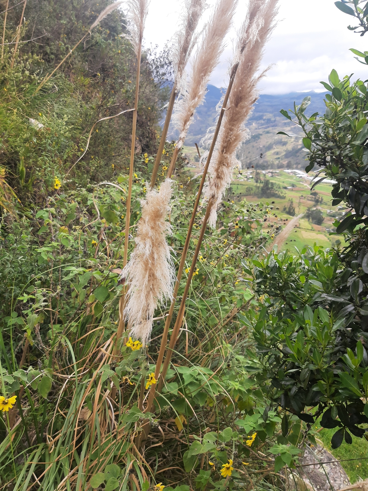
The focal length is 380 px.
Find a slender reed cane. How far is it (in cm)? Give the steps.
Location: (184, 254)
Edge pixels: (148, 409), (236, 63)
Span in pixels = √((236 − 148)² + (409 − 63)²) = 357 px
Physical span ≈ 125.0 cm
Depth = focal length × physical span ÷ span in pixels = 380 × 125.0 ÷ 357 = 133.1 cm
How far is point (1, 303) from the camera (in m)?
1.776
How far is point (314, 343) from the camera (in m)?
1.083
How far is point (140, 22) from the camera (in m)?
1.327
